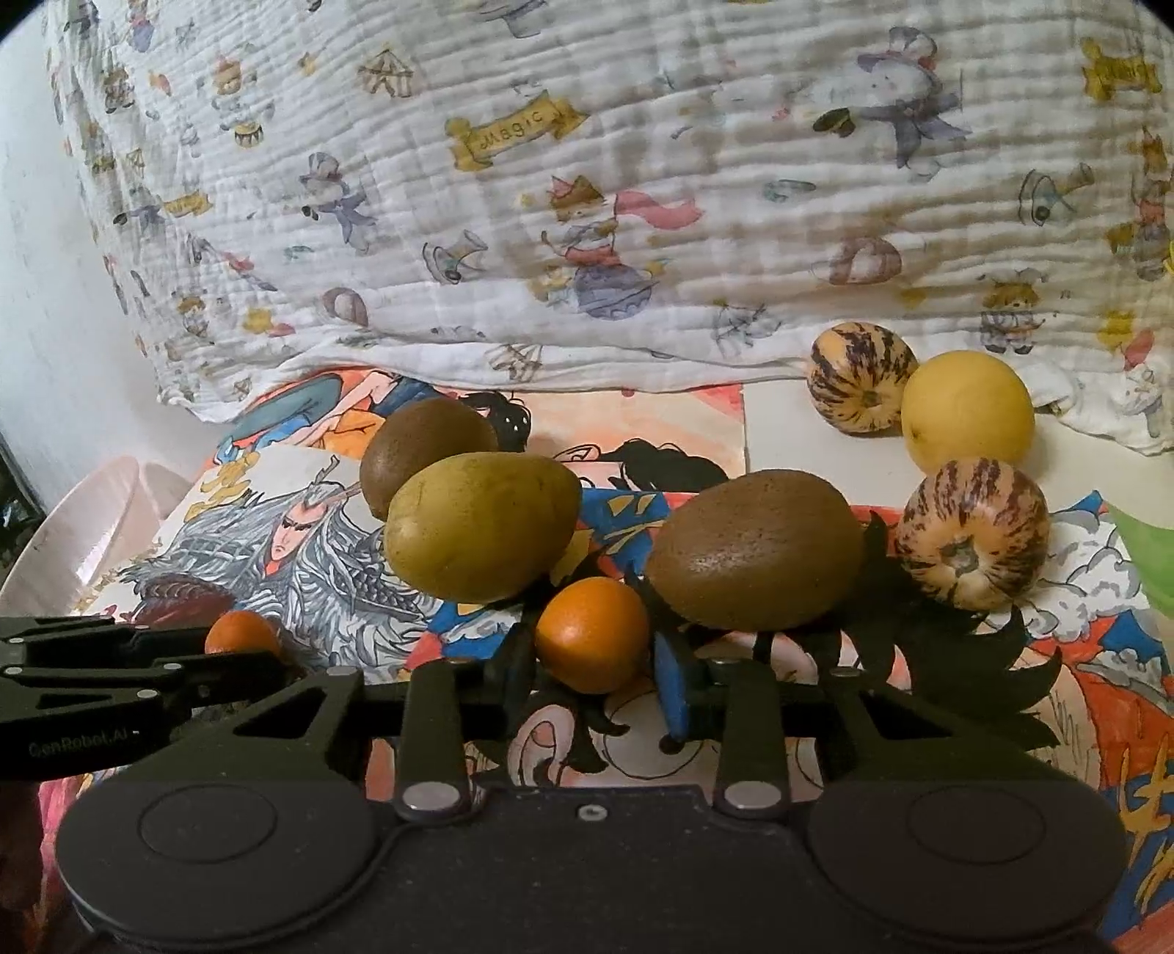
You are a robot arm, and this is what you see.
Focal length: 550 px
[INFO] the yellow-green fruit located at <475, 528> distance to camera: 173 millimeters
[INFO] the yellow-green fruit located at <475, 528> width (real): 65 millimeters
